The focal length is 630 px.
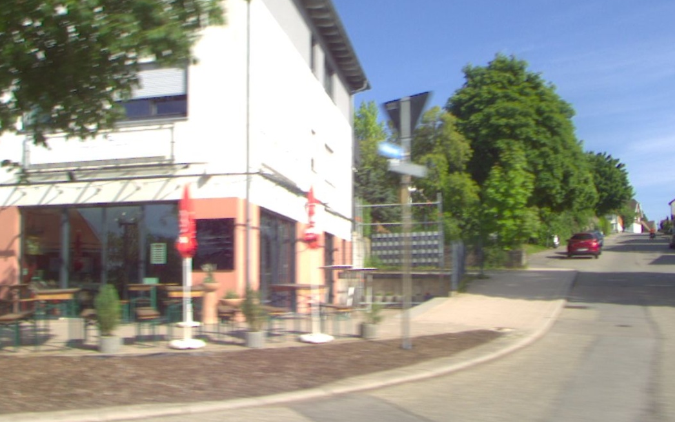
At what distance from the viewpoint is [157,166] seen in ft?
43.3

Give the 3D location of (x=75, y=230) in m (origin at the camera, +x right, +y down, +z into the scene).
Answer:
(-7.29, 0.51, 17.03)

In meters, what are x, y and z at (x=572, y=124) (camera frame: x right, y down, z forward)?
(13.20, -4.68, 37.90)

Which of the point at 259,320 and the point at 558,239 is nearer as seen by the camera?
the point at 259,320

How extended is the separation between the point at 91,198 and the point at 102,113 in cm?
489

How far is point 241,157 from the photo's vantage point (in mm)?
12932

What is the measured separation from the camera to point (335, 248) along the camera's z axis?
22564 millimetres

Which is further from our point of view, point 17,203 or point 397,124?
point 17,203

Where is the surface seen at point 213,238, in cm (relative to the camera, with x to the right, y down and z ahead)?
(-255, 53, 1277)

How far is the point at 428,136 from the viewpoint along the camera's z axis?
3298 cm

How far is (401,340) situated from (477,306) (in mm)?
5774

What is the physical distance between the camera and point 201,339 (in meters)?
9.34

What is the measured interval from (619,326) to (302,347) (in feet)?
20.4

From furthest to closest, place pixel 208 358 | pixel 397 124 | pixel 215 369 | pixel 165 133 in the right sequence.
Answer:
pixel 165 133 > pixel 397 124 > pixel 208 358 > pixel 215 369

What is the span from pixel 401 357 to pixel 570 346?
2.92m

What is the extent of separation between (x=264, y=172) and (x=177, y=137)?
2241mm

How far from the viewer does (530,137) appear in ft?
116

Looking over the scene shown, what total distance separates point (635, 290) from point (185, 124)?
13403 millimetres

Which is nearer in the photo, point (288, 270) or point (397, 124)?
point (397, 124)

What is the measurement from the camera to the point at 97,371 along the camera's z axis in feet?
23.1

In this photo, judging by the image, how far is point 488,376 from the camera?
7.72 metres

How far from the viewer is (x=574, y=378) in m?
7.62

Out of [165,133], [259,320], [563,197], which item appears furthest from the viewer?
[563,197]
